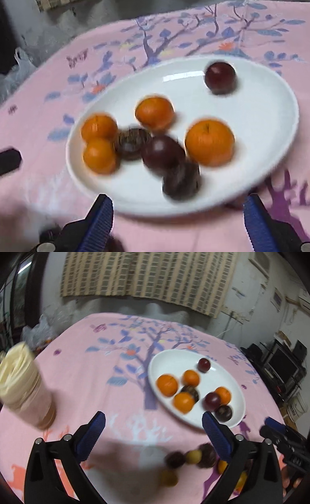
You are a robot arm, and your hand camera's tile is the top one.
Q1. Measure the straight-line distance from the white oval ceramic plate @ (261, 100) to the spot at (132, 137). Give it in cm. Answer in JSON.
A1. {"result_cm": 15.3}

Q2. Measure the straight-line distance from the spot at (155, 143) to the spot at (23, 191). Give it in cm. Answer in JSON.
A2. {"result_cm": 19.9}

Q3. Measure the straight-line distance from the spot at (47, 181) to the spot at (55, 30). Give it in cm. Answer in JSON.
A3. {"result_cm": 116.0}

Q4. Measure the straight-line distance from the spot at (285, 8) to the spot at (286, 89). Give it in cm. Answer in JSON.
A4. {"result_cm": 37.0}

